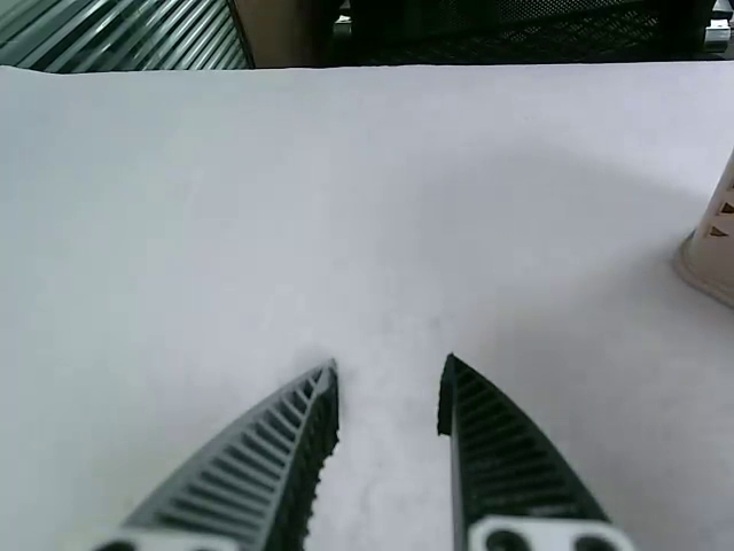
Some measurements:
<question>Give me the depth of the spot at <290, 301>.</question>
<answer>26.1cm</answer>
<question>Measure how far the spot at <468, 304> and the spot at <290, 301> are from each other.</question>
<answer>8.7cm</answer>
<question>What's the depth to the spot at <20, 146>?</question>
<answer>37.2cm</answer>
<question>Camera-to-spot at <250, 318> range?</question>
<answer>25.7cm</answer>
